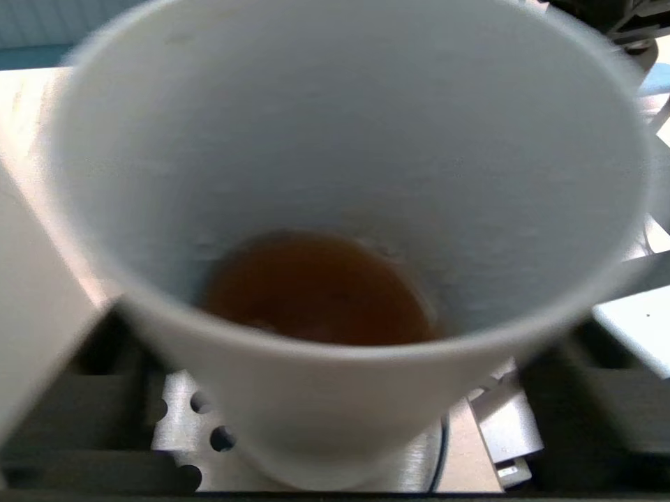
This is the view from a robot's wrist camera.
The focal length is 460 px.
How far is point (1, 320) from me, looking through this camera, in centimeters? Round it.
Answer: approximately 10 centimeters
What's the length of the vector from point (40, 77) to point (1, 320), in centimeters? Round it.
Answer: approximately 29 centimeters
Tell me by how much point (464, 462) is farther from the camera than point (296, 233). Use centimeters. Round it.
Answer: approximately 7 centimeters
